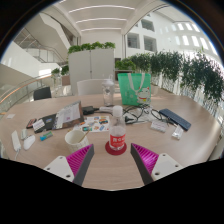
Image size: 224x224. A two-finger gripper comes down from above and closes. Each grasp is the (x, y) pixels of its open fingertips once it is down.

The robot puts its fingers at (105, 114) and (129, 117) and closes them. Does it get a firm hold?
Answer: Yes

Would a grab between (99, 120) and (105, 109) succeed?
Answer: No

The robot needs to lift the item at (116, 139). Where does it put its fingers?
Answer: [[106, 115], [129, 117]]

